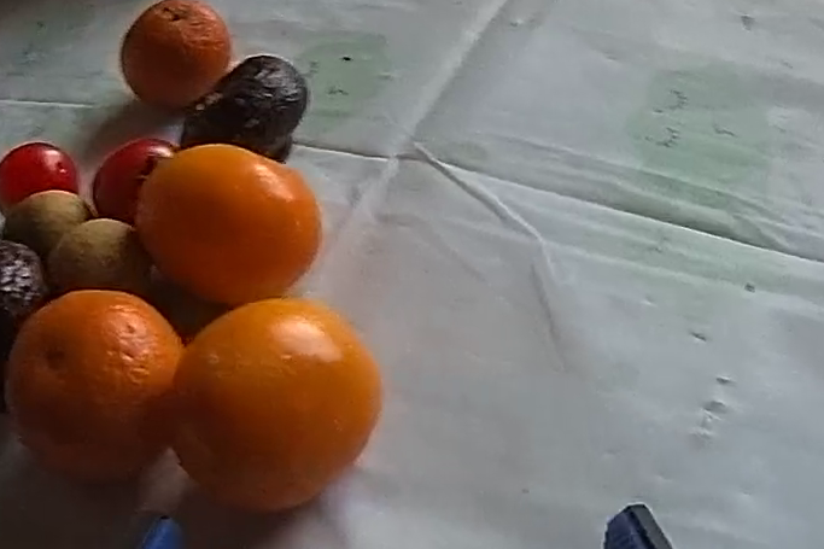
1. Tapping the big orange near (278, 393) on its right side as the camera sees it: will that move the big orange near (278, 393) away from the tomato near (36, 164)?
No.
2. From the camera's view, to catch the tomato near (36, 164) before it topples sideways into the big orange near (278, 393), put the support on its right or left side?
Right.
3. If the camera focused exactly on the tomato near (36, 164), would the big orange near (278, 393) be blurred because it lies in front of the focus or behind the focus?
In front of the focus.
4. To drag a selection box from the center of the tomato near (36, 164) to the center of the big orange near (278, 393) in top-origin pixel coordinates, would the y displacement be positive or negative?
Positive.
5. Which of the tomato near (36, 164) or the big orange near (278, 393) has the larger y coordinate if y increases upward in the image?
The tomato.
